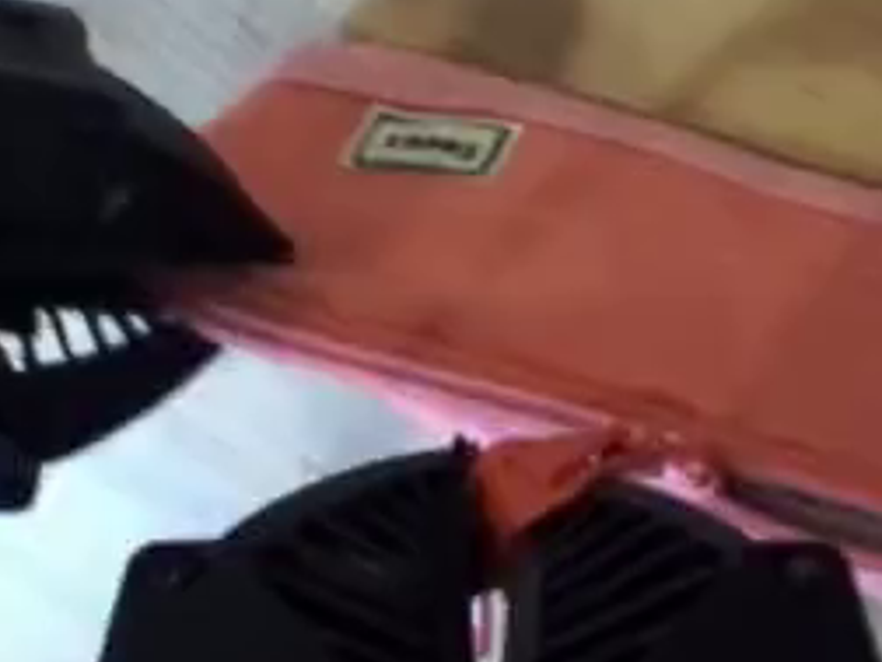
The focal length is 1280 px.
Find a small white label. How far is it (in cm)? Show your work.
Position in the image: (411, 138)
Edges: (355, 137), (513, 145)
Size in the image = sqrt((513 - 355)^2 + (145 - 137)^2) = 158 px
True size: about 3.5 cm
Depth = focal length * true size / size in the image = 1280 * 3.5 / 158 = 28.4 cm
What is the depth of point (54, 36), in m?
0.219
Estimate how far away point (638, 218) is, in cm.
26.4
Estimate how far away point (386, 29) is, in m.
0.323
